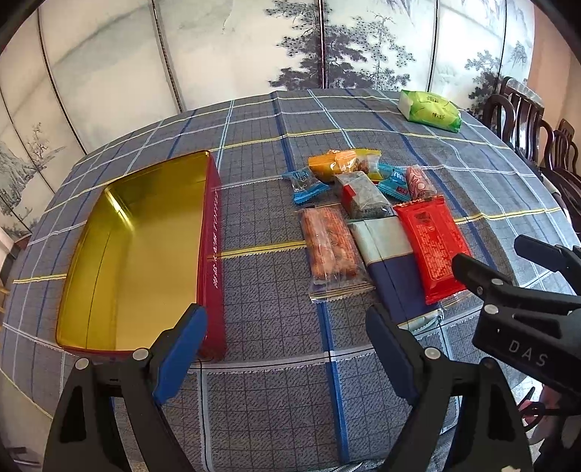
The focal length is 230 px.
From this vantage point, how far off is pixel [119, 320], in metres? 0.188 metres.
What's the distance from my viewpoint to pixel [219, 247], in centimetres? 21.7 centimetres.
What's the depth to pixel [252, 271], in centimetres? 20.8 centimetres.
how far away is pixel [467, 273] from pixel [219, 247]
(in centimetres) 20.9 centimetres.
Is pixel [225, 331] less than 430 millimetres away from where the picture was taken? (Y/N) Y.
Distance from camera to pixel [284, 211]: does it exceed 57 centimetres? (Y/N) N.
